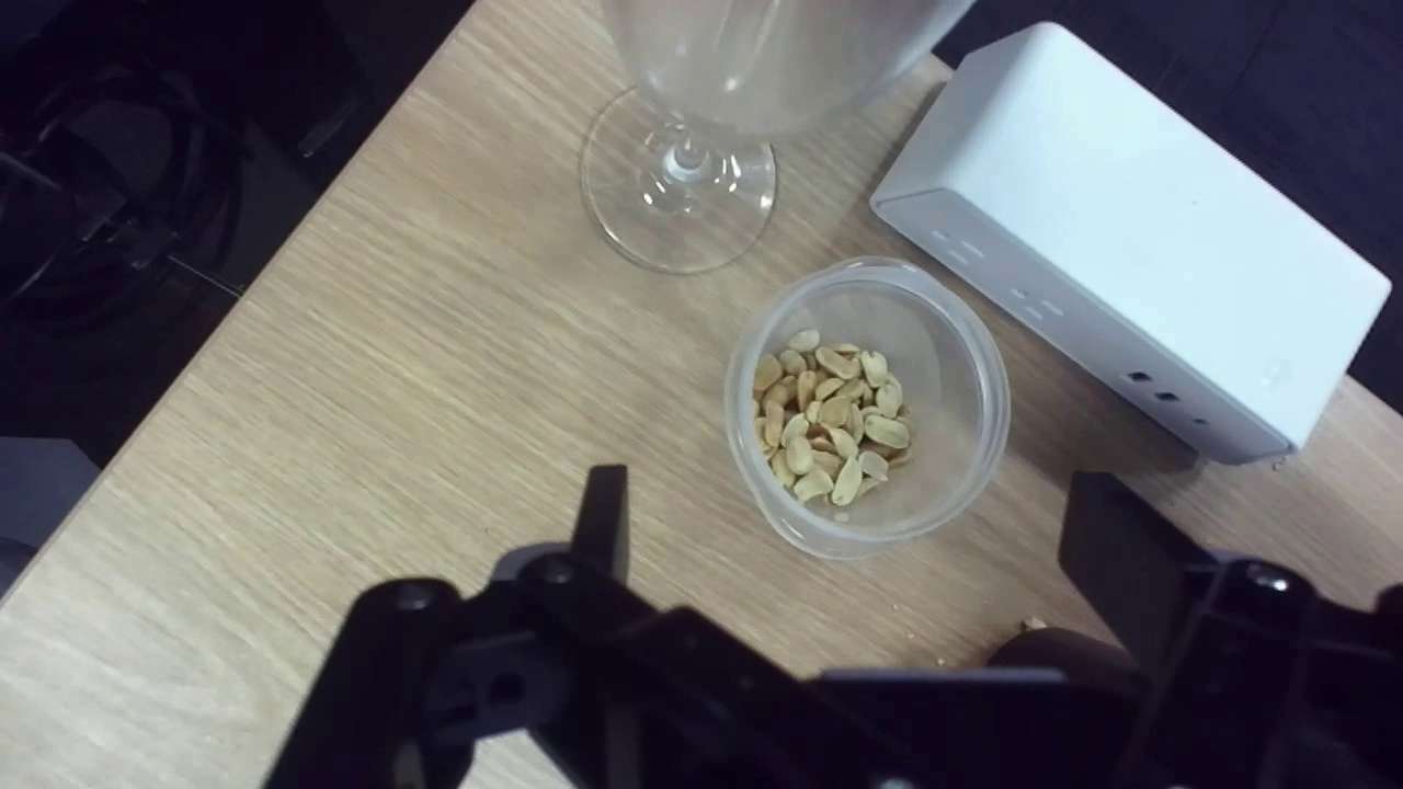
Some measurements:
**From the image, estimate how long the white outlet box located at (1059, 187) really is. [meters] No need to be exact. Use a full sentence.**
Lengthwise, the white outlet box located at (1059, 187) comes in at around 0.18 m.

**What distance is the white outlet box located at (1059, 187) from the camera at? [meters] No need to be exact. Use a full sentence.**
The white outlet box located at (1059, 187) appears at a camera distance of 0.28 m.

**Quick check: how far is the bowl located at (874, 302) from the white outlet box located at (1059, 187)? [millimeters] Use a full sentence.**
The distance separating the bowl located at (874, 302) and the white outlet box located at (1059, 187) is roughly 75 mm.

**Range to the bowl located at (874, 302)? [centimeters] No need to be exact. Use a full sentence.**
The bowl located at (874, 302) is at a depth of 29 cm.

